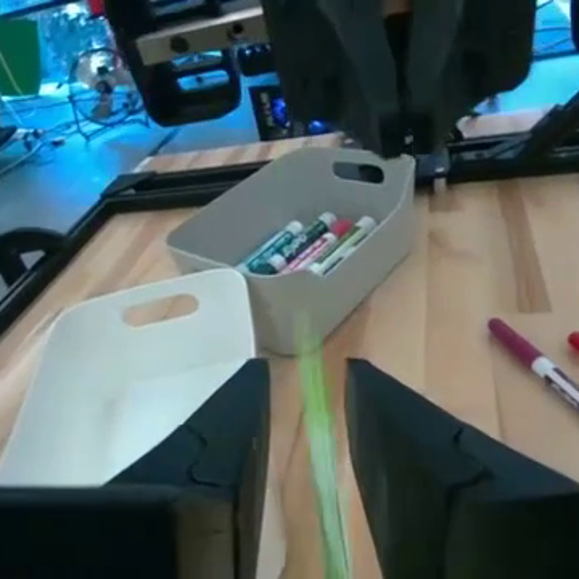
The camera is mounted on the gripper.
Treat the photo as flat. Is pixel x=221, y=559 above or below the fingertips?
below

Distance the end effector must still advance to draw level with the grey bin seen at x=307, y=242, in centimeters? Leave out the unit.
38.9

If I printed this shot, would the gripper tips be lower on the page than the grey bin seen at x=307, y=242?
yes

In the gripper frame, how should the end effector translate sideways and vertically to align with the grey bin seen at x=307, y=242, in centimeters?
3.2 to the right and 6.7 down

